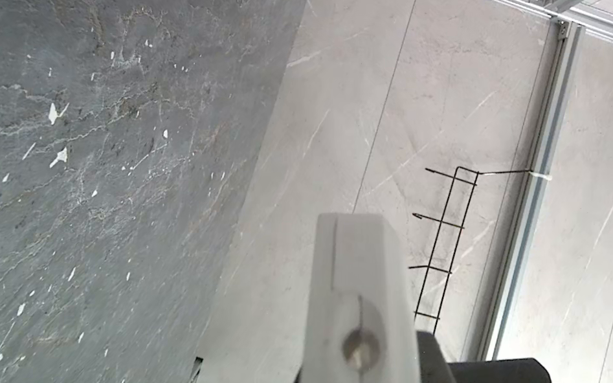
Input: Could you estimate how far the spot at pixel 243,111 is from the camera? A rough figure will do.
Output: 53 centimeters, roughly.
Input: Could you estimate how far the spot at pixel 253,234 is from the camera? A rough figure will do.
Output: 81 centimeters, roughly.
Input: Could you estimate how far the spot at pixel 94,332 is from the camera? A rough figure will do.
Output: 34 centimeters, roughly.
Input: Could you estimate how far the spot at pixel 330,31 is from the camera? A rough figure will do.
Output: 75 centimeters, roughly.
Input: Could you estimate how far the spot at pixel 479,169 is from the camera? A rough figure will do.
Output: 76 centimeters, roughly.
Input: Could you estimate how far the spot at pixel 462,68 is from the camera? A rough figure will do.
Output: 74 centimeters, roughly.
